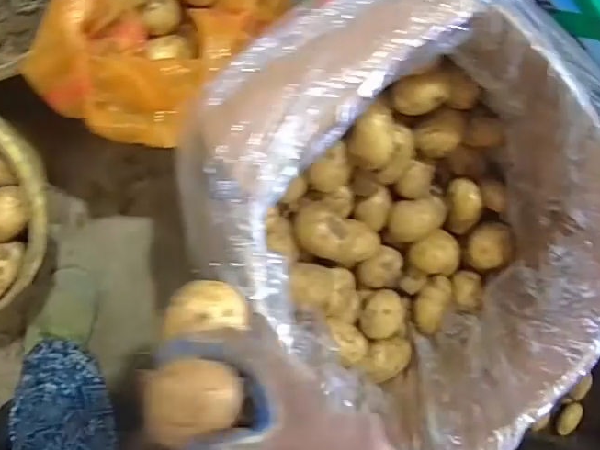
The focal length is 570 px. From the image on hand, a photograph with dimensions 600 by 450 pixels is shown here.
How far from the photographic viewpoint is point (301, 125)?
0.45m

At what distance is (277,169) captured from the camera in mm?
449

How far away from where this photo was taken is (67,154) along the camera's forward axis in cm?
72.2

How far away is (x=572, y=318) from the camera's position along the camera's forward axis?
2.149 ft

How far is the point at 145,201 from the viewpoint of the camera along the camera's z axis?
777 mm

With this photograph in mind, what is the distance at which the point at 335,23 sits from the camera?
477 millimetres

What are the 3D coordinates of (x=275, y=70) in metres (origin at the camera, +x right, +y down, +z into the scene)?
(-0.016, -0.128, 0.461)

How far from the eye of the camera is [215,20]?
587 mm

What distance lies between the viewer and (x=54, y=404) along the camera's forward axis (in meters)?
0.66

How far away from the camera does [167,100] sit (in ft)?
1.89

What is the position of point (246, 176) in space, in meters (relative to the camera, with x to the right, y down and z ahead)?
(-0.042, -0.038, 0.449)
